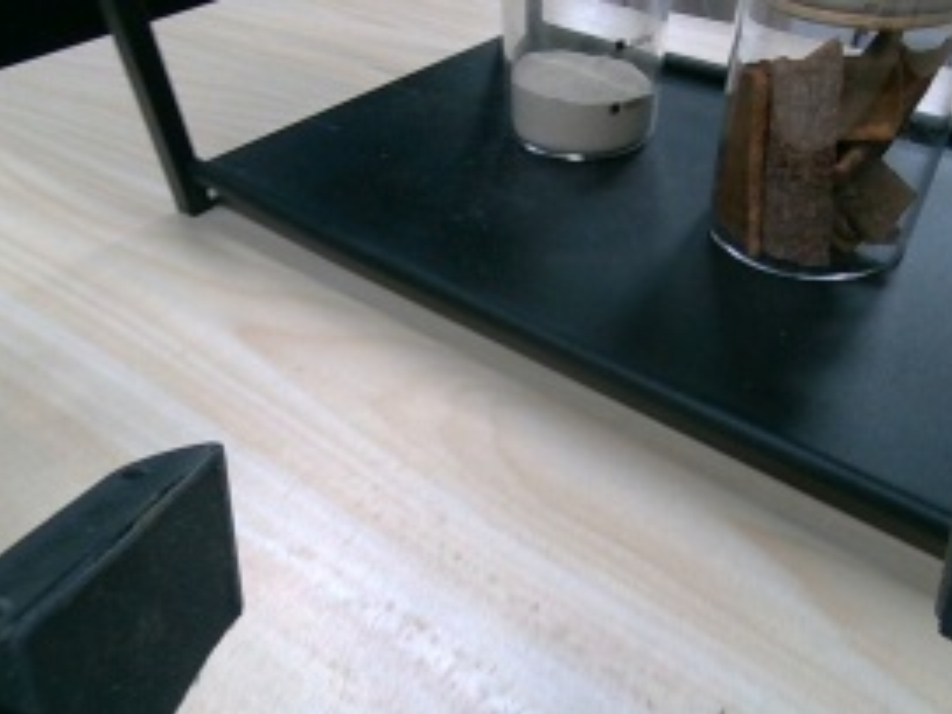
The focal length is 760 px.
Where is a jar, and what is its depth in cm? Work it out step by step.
Position in the image: (845, 78)
Edge pixels: (726, 119), (944, 146)
Size in pixels = √((944 − 726)² + (146 − 119)²) = 220 px
Actual size ≈ 6.0 cm
Distance from the camera = focal length × actual size / size in pixels = 760 × 6.0 / 220 = 20.7 cm
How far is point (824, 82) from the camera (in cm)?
19.3
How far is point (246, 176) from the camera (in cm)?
27.8
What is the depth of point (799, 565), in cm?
17.0
